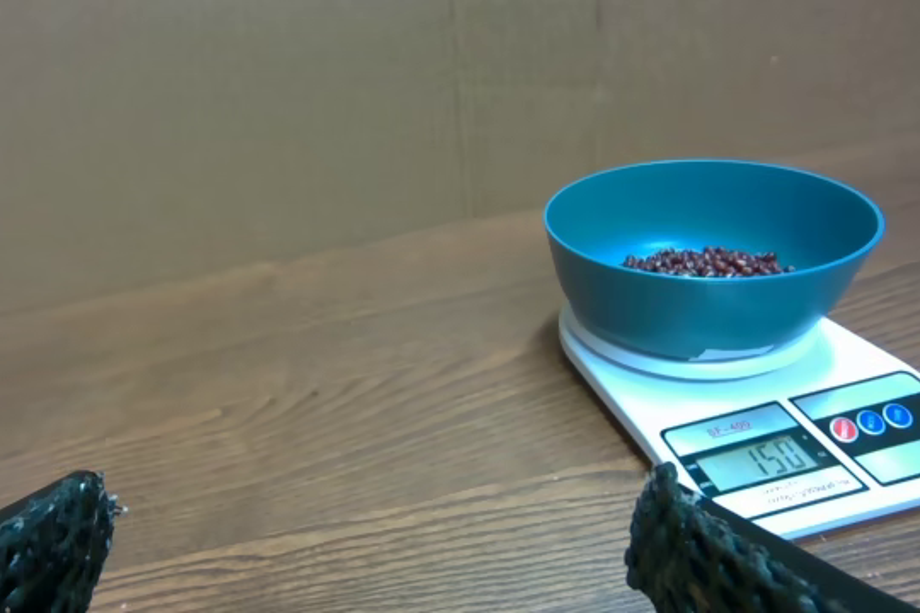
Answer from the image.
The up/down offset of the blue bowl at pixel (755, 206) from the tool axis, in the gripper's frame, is 0.027 meters down.
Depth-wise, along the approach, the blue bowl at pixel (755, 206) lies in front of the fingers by 0.282 meters.
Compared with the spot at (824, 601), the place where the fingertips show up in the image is higher.
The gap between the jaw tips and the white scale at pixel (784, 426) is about 0.275 meters.
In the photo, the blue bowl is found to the right of the gripper.
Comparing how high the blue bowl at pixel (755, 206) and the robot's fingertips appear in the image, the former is higher.
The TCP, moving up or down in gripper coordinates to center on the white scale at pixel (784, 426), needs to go 0.104 meters down.
